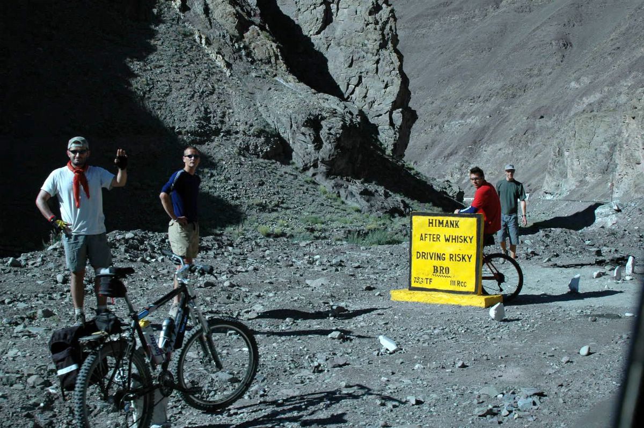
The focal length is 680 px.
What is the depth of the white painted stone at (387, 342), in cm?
668.0
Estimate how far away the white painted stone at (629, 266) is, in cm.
1048.4
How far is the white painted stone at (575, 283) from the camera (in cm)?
928.9
